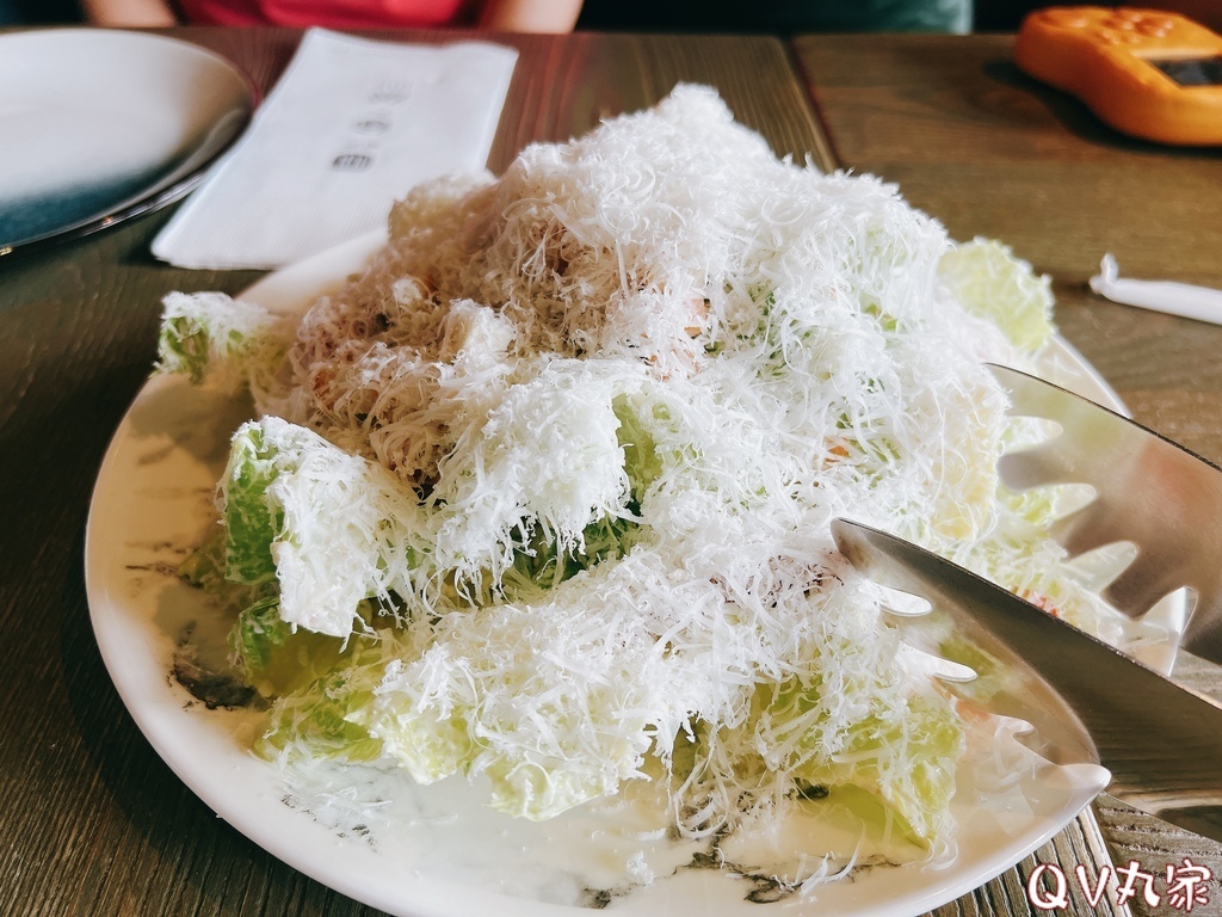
Next, the distance between the romaine lettuce piece at (220,339) and the white paper napkin at (341,149). Around 187 mm.
Need the farther of the grated cheese pile and the white paper napkin from the camera. The white paper napkin.
What's the distance to the romaine lettuce piece at (220,339) from the camera position? Around 274 mm.
is point (107,533) further away than 100 mm from cam Yes.
what is distance of point (816,702) to the camera Around 222 mm.
